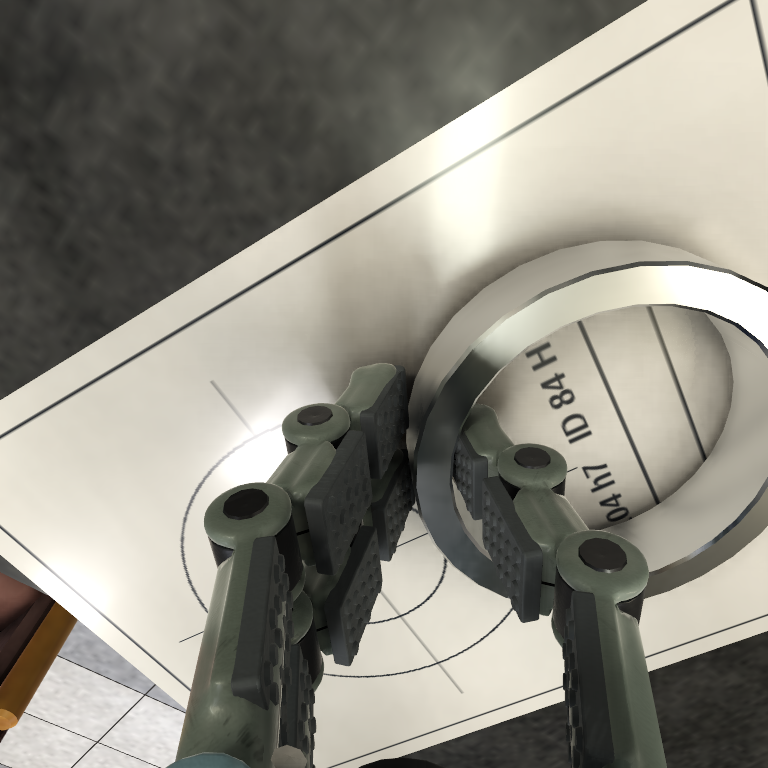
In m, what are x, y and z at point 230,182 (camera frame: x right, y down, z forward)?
(-0.036, -0.048, 0.129)

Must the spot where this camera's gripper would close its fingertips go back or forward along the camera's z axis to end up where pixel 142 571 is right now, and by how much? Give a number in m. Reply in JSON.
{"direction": "forward", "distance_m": 0.040}

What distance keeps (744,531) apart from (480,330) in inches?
3.84

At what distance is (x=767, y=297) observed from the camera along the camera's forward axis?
119 millimetres

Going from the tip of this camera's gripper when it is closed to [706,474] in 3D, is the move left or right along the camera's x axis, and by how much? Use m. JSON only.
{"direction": "right", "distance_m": 0.085}

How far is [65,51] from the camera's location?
0.383ft

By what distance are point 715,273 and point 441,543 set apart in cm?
9.2

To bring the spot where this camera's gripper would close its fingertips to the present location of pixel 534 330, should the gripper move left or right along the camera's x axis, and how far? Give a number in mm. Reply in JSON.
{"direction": "right", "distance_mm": 22}

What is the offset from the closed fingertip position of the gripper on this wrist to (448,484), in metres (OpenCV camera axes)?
(0.005, 0.008, -0.007)

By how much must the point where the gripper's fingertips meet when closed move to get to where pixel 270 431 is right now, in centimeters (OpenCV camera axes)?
(-4.5, -0.3, 1.5)

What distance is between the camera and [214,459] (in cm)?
16.4

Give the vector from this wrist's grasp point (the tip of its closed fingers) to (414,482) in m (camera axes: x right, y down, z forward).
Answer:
(-0.004, 0.007, -0.007)

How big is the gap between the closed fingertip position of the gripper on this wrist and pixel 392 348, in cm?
2.9

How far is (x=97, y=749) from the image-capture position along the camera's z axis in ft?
5.61

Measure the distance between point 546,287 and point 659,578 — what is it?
9.7 cm

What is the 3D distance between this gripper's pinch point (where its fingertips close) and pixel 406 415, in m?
0.01

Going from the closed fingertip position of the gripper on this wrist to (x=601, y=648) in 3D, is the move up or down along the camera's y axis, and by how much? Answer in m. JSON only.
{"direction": "down", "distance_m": 0.021}

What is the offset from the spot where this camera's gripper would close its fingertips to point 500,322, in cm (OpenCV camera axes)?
(1.4, -3.1, -2.5)

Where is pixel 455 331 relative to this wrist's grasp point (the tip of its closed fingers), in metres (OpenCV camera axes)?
(0.006, -0.030, -0.011)

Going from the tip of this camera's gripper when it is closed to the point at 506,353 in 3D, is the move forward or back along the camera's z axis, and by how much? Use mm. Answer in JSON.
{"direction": "back", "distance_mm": 22}
